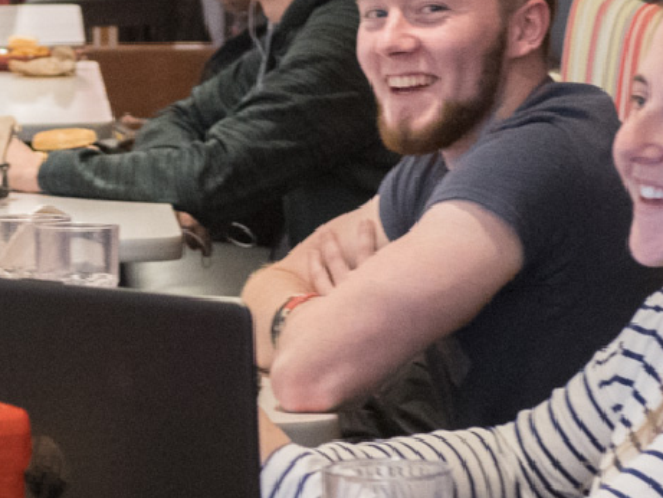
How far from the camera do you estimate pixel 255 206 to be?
403cm

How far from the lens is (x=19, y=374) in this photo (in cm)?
166

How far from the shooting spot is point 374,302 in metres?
2.51

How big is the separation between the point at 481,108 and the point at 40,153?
4.39 feet

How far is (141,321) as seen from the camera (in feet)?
5.18

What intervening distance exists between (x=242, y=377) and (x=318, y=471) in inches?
15.3

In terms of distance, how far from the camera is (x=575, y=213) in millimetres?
2604

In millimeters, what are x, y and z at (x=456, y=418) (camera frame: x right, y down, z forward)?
(141, 193, 2708)

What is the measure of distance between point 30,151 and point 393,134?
1.19 metres

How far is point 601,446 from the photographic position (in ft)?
7.22

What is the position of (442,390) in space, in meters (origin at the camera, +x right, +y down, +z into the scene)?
(0.12, 0.16, 2.67)

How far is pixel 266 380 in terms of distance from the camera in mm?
2685

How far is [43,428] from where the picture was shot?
1651 mm

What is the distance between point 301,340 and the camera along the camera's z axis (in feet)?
8.24

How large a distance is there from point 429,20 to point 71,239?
51cm

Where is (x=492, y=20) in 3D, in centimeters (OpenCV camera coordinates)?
(19, -27, 287)

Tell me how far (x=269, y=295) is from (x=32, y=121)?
1.61m
